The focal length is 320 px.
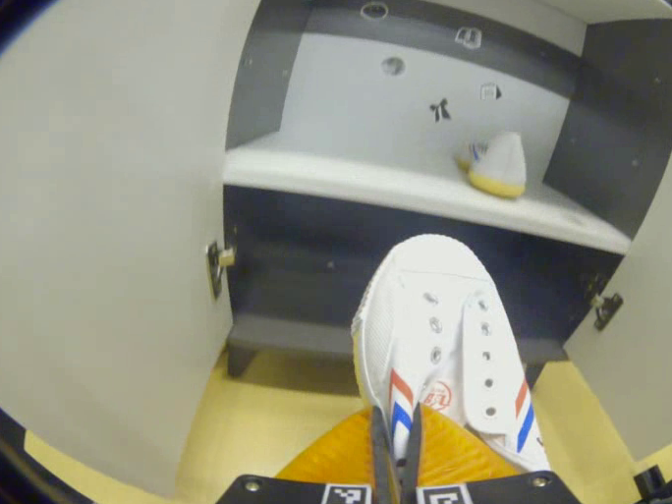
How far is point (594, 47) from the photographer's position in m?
0.143

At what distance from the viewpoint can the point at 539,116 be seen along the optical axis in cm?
20.8

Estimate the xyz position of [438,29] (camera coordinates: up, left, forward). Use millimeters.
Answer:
(199, -68, 177)

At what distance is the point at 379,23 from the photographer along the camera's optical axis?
0.587ft

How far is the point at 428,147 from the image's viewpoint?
23.9 centimetres

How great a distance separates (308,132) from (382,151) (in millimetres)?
63

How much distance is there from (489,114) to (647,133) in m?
0.133

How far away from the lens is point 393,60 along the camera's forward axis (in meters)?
0.198

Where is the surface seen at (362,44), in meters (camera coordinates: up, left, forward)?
(0.181, -0.011, 0.192)

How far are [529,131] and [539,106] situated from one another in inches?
1.14

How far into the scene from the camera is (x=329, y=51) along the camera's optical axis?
197 millimetres

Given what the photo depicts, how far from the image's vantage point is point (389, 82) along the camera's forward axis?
0.209m

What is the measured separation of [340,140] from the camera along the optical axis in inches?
9.50

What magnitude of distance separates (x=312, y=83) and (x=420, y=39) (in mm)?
94

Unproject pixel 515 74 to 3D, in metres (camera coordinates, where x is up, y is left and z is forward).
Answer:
(0.172, -0.140, 0.189)

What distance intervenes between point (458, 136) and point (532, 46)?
0.397ft

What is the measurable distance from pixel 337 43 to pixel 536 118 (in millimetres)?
183

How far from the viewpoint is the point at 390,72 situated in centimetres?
20.4
